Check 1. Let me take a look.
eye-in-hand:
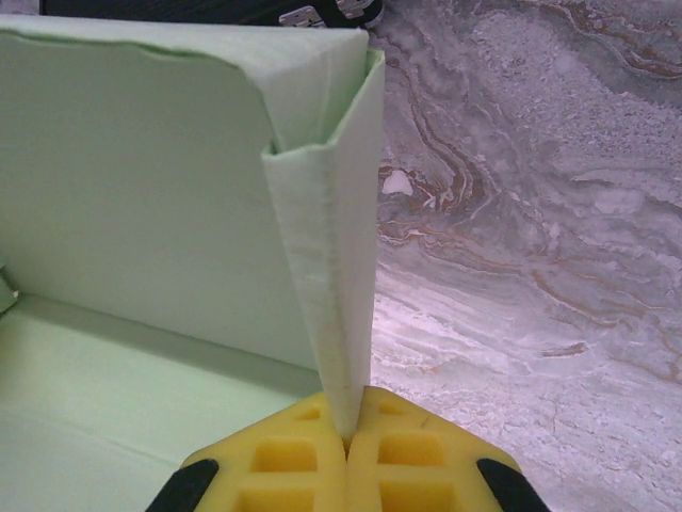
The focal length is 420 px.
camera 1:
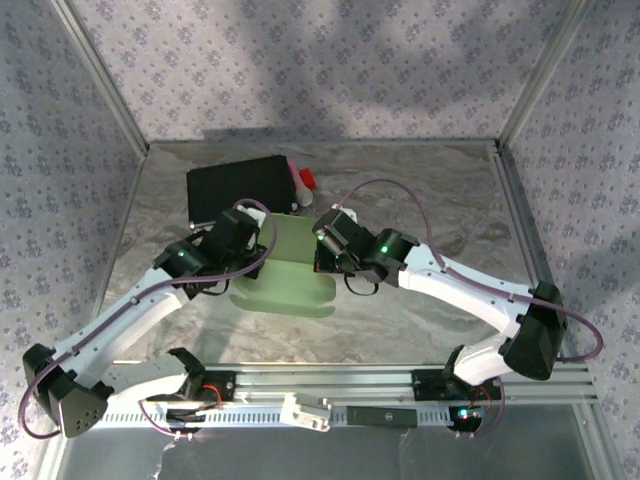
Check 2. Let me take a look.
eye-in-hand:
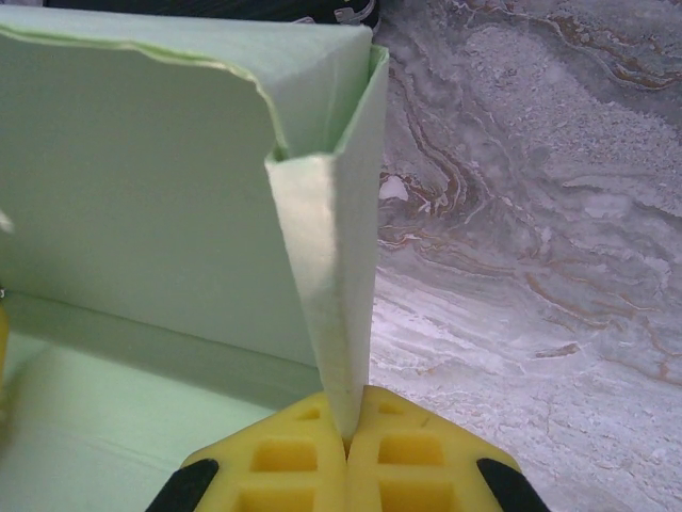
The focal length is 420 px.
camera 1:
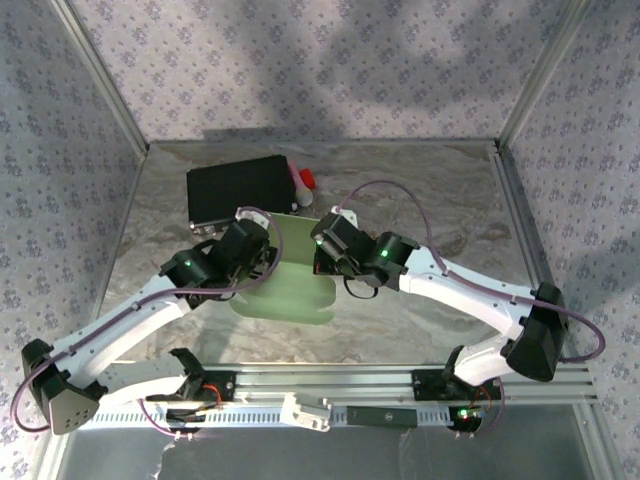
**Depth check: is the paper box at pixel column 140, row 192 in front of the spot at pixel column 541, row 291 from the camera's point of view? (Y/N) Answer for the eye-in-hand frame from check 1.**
Y

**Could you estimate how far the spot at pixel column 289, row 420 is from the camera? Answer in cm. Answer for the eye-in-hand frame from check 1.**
7.7 cm.

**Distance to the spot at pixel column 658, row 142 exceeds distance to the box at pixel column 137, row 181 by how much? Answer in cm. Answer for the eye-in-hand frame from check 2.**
Roughly 13.0 cm.

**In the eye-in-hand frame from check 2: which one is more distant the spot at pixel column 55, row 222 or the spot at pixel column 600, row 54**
The spot at pixel column 600, row 54 is more distant.

